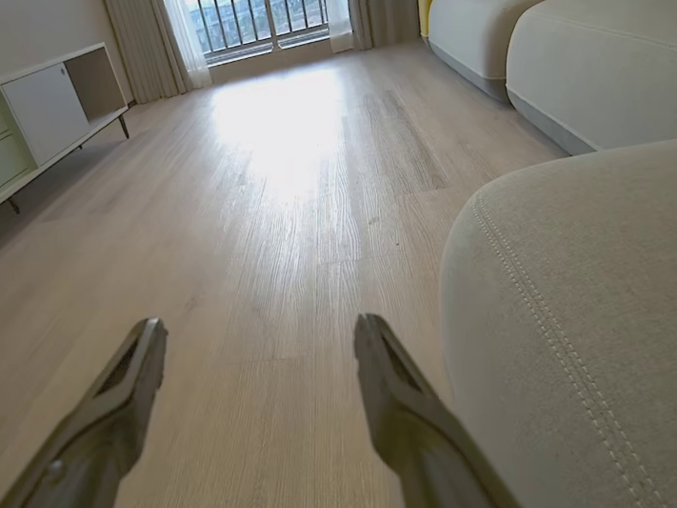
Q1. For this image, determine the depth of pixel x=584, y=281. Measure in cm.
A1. 35.1 cm

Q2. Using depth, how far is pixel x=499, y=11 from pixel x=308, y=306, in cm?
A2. 121.7 cm

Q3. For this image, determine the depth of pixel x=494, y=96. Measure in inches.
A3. 68.0 in

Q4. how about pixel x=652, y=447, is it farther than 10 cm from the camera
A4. yes

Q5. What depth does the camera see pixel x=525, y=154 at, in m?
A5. 1.374 m

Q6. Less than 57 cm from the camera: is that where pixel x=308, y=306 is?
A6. no

